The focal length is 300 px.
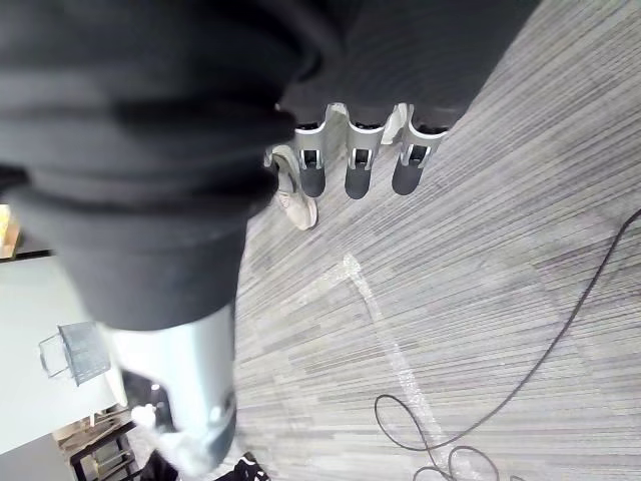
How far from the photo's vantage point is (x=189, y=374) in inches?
4.51

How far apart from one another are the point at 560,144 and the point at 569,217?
126 mm

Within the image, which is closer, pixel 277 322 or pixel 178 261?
pixel 178 261

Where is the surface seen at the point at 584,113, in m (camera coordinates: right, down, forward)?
(0.427, -0.218, 0.469)

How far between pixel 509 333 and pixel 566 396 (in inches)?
6.18

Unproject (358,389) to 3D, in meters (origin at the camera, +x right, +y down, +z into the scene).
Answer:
(0.154, 0.464, 1.023)

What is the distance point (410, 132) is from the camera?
0.119 m

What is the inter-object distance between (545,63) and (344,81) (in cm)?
61.3

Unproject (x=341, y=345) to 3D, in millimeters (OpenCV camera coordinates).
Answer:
(97, 315, 1023)

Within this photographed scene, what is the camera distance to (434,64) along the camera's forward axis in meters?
0.068

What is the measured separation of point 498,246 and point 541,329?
0.185m

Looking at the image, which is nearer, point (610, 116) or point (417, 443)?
point (610, 116)

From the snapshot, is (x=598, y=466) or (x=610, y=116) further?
(x=598, y=466)

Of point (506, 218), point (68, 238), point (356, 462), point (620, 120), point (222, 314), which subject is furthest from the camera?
point (356, 462)

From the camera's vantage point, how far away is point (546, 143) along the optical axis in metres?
0.511

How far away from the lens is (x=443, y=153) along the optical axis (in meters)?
0.638

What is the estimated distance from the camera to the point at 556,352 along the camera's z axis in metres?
0.599

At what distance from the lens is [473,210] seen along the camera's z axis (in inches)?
24.66

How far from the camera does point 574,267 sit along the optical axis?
0.539m

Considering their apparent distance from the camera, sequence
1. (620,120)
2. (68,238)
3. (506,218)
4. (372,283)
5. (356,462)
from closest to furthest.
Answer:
(68,238) < (620,120) < (506,218) < (372,283) < (356,462)

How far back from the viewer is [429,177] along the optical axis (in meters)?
0.672

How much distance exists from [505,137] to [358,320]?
1.991 feet

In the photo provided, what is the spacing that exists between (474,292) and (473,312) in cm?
5.0
